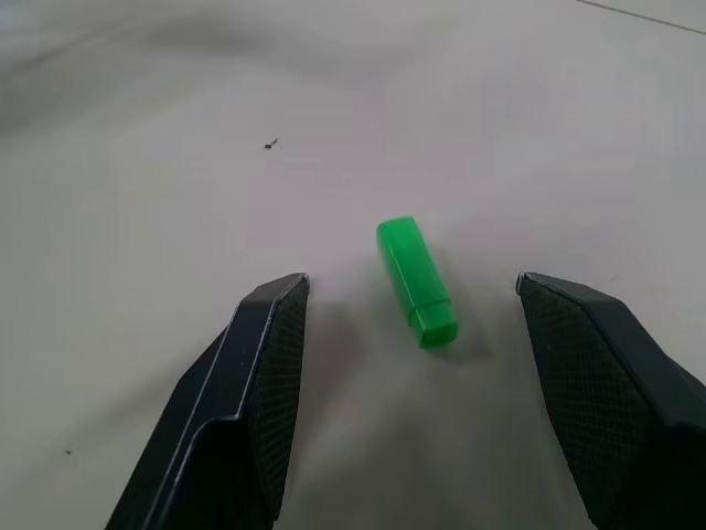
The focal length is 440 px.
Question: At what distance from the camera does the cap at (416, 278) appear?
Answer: 0.098m.

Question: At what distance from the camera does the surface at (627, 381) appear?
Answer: 0.060m.

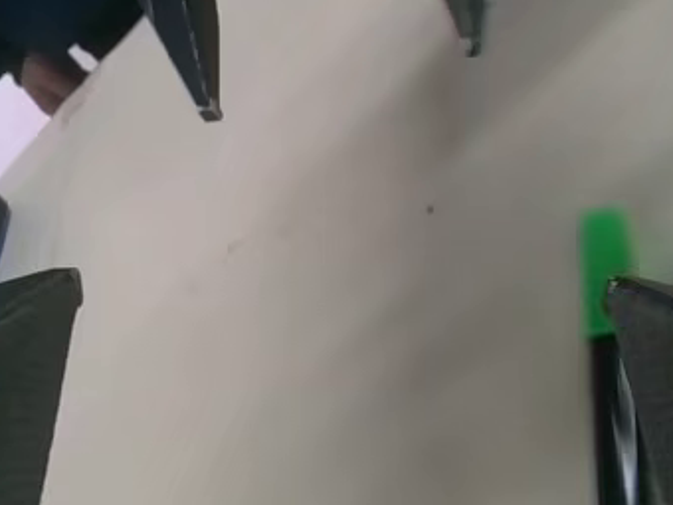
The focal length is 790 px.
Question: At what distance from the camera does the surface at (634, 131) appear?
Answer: 0.193m.

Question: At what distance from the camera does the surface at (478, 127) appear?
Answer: 0.237m.

